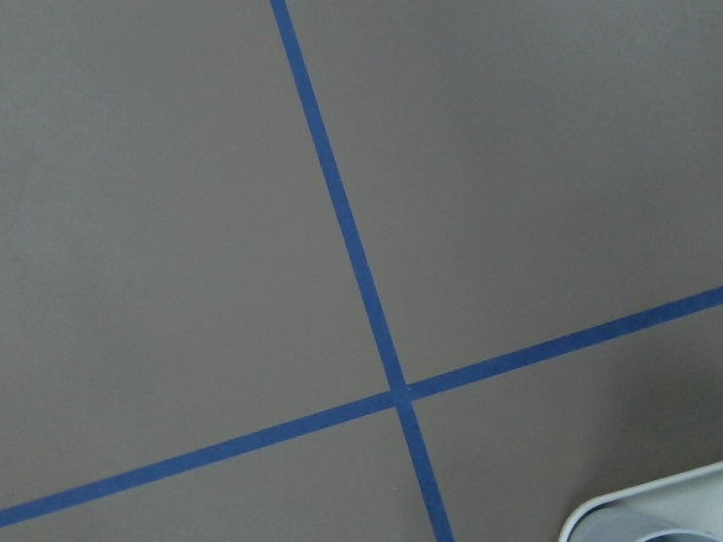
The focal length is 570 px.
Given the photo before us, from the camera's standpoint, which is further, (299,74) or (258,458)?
(299,74)

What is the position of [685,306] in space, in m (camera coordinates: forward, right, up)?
(0.343, 0.192, -0.021)

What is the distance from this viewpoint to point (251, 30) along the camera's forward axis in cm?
39.1

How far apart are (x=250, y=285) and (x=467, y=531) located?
0.635 feet

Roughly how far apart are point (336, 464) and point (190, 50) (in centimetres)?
29.0

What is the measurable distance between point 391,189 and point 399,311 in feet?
0.26

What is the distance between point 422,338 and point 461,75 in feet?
0.57

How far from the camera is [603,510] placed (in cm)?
32.1

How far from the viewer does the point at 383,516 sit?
13.13 inches

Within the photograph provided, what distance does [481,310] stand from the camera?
0.35 metres

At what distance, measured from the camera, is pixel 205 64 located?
389 millimetres

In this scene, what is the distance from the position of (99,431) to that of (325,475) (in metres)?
0.14

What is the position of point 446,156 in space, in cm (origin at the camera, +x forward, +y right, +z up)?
(36.8, 5.4, 7.3)

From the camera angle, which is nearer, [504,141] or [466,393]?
[466,393]

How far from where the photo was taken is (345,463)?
34.0 centimetres

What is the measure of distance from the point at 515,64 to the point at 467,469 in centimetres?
25.6

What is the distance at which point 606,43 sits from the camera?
1.227 ft

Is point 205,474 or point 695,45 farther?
point 695,45

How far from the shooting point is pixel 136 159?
38.0 cm

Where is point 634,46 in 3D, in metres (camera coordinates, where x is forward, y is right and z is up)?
(0.372, 0.176, 0.145)

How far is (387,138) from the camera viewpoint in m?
0.37
